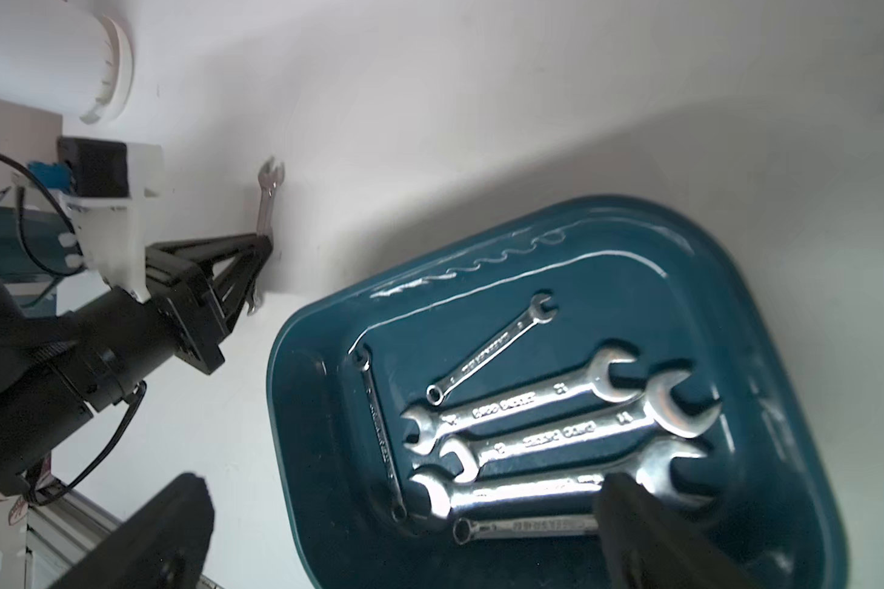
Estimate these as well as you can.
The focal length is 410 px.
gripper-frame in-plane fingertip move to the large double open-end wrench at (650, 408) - Right: 12.5 centimeters, down: 6.7 centimeters.
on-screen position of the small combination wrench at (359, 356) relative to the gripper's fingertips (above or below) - Above.
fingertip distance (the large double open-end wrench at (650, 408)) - 16.9 centimeters.
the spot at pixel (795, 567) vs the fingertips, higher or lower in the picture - Lower.
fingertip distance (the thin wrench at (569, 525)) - 17.6 centimeters.
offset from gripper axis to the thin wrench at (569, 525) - Right: 9.0 centimeters, down: 13.0 centimeters.
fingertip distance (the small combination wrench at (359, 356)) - 19.7 centimeters.
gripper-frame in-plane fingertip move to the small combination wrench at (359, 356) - Left: 3.1 centimeters, down: 9.9 centimeters.
